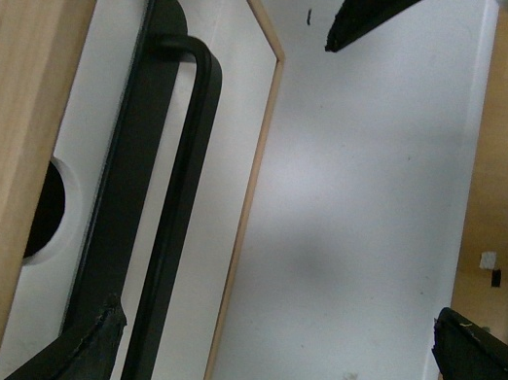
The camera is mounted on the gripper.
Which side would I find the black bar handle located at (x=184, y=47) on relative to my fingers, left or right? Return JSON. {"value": "left"}
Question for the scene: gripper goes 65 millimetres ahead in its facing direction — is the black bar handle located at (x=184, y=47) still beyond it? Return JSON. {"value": true}
